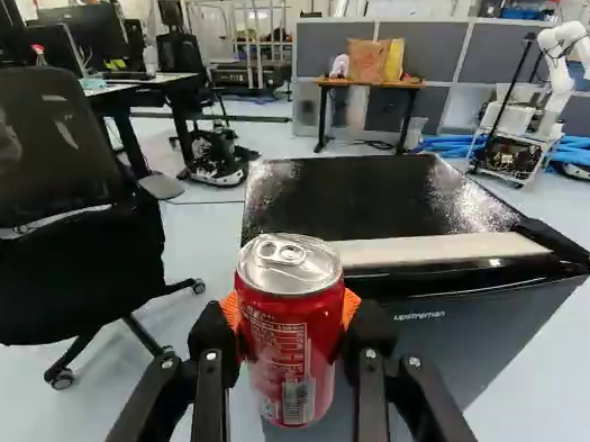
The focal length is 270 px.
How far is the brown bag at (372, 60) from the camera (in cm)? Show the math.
Real size: about 29.0 cm
Endpoints: (350, 59), (385, 61)
Size in the image = sqrt((385 - 350)^2 + (61 - 59)^2) = 35 px
Depth = focal length * real size / size in the image = 270 * 29.0 / 35 = 223.7 cm
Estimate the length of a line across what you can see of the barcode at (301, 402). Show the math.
Real size: about 1.8 cm
Endpoints: (282, 402), (312, 402)
Size in the image = 312 - 282 = 30 px
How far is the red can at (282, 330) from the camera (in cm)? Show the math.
Real size: about 5.0 cm
Endpoints: (242, 330), (341, 330)
Size in the image = 341 - 242 = 99 px
Depth = focal length * real size / size in the image = 270 * 5.0 / 99 = 13.6 cm
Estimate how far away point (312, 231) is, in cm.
40.2
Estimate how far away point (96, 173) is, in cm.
81.1
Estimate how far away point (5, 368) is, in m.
1.02
